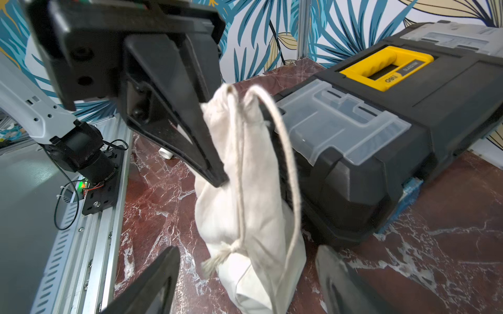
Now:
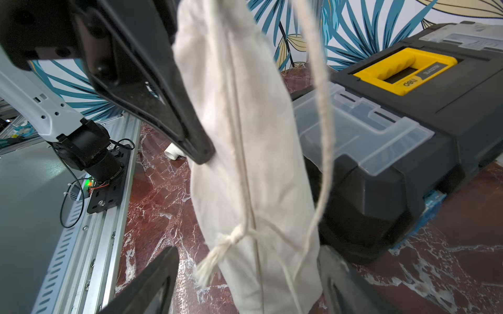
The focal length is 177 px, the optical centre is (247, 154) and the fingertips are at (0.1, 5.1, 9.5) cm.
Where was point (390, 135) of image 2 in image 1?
[372, 128]
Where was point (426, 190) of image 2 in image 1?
[404, 177]
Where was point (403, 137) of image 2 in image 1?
[383, 129]
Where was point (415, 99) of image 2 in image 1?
[395, 94]
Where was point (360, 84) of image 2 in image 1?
[346, 81]
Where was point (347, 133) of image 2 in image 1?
[334, 127]
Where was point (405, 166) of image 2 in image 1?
[385, 155]
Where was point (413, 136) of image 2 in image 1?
[392, 129]
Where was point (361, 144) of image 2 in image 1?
[346, 137]
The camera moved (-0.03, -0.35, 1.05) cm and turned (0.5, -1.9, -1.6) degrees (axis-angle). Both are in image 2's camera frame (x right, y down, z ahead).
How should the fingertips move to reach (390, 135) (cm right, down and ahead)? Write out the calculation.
Same point in image 1: (372, 128)
Lens distortion: small
With the camera's turn undone = (372, 128) rotated by (-0.5, 1.9, 1.6) degrees = (382, 133)
Disparity in x = 382 - 390 = -8 px, too small to triangulate
Depth by eye ≈ 17.3 cm
Right of the camera ≈ 14.1 cm
Down from the camera ≈ -1.7 cm
Offset = (right, down, depth) - fingertips = (14.1, -1.7, 17.3) - (0.1, 5.1, 9.5) = (14.0, -6.8, 7.8) cm
Would closing now pinch that exact spot? no
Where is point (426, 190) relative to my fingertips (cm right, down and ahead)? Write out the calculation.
Same point in image 1: (404, 177)
Lens distortion: small
With the camera's turn undone = (404, 177) rotated by (-0.5, 1.9, 1.6) degrees = (414, 184)
Disparity in x = 414 - 426 = -12 px
Pixels from centre = 414 - 247 = 167 px
Depth = (focal length · move right - pixels from centre · move ahead) / disparity = (177 · (-0.03) - 167 · 1.05) / (-12) = (-5.31 - 175.35) / (-12) = -180.66 / (-12) = 15.1 cm
Right of the camera ≈ 15.3 cm
Down from the camera ≈ 2.9 cm
Offset = (right, down, depth) - fingertips = (15.3, 2.9, 15.1) - (0.1, 5.1, 9.5) = (15.2, -2.2, 5.6) cm
Would closing now pinch that exact spot? no
